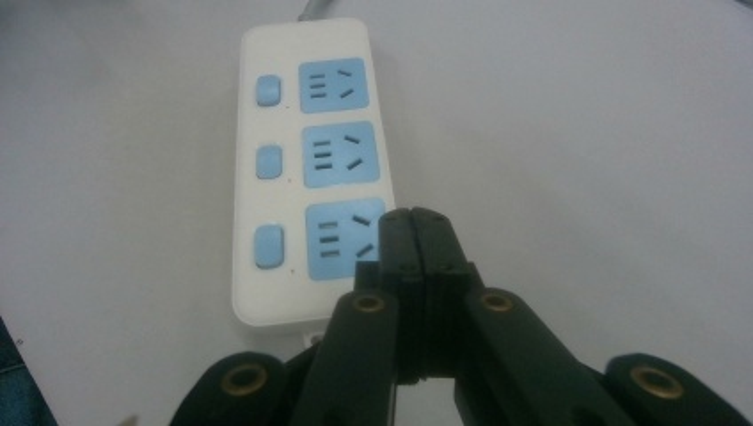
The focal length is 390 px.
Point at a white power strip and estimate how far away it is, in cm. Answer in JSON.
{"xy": [315, 197], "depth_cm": 17.0}
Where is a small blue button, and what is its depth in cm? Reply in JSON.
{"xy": [267, 235], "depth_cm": 16.2}
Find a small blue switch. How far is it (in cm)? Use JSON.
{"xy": [270, 151], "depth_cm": 18.0}
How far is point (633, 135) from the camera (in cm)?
21.9
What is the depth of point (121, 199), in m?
0.202
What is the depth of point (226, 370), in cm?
5.7
